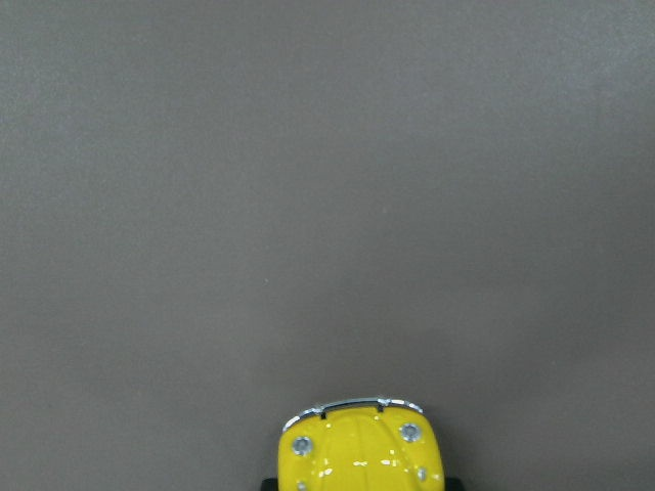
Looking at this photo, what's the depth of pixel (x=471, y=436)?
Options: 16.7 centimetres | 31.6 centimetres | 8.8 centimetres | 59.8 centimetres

16.7 centimetres

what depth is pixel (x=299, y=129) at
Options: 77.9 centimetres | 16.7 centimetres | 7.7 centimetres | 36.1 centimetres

16.7 centimetres

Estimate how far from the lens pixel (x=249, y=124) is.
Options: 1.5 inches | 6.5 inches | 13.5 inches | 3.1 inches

6.5 inches

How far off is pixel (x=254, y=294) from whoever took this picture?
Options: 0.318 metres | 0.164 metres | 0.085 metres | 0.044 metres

0.164 metres

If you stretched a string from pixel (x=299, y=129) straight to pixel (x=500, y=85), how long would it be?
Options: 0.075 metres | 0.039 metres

0.075 metres

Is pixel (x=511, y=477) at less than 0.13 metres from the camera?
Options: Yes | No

No

